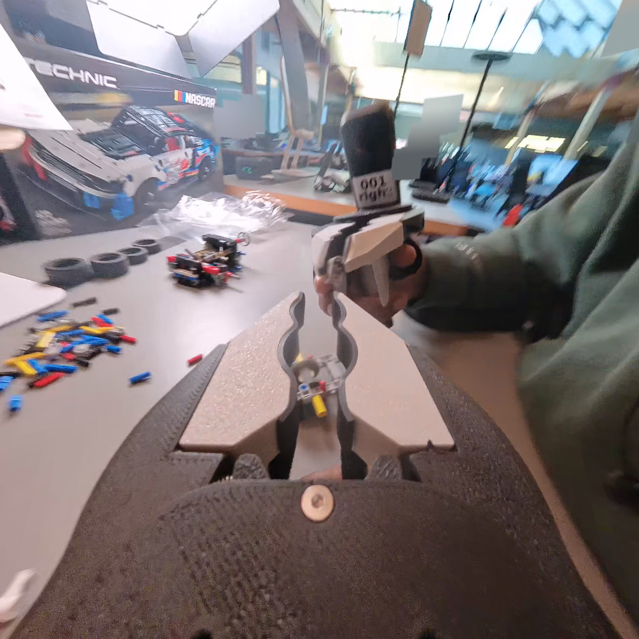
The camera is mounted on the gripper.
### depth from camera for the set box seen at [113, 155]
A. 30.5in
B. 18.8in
B

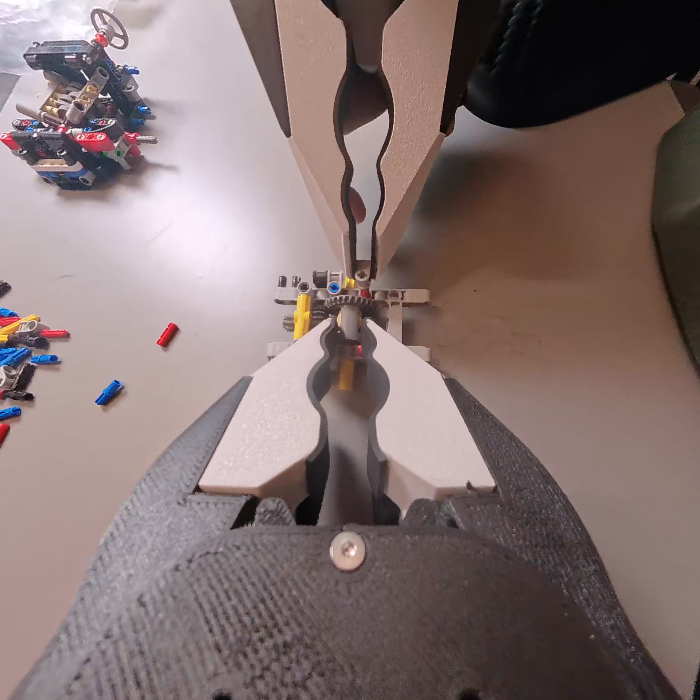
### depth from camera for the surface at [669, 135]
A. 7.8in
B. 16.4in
A

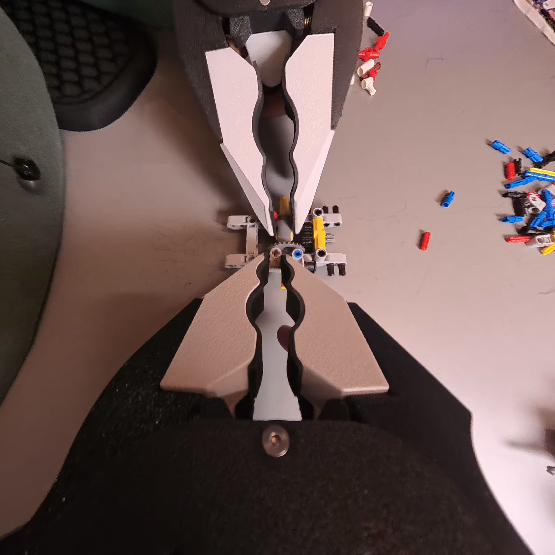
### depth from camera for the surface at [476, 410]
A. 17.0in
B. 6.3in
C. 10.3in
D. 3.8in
B

